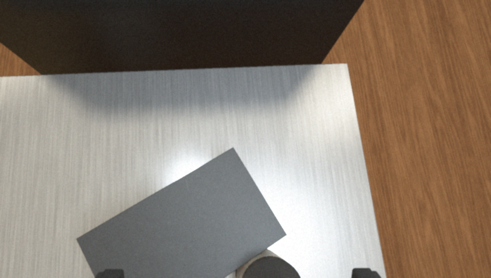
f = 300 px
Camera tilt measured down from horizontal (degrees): 75
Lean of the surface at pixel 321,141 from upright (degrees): 90
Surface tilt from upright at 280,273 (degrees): 35
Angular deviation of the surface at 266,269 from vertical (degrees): 35
